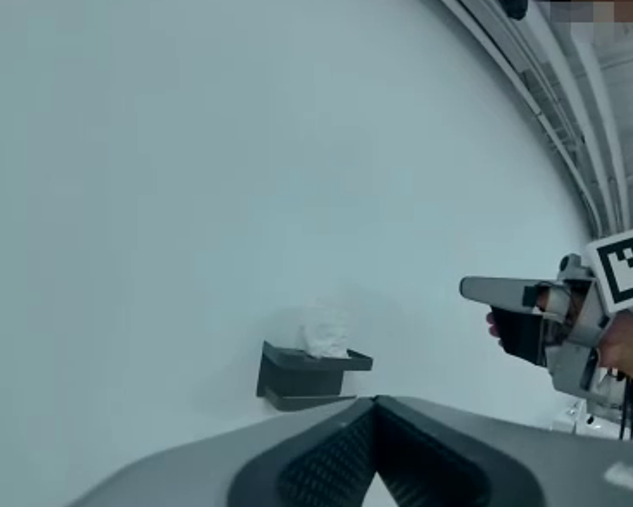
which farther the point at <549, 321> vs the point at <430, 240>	the point at <430, 240>
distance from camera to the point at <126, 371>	32.8 centimetres
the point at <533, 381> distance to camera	93.5 centimetres
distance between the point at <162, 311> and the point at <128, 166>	22.4 centimetres
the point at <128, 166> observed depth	36.2 centimetres
